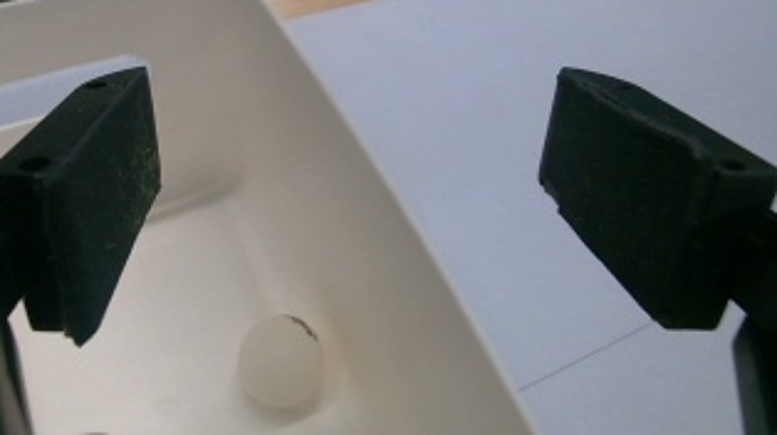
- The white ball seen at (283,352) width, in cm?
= 4
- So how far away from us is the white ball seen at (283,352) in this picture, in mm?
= 272
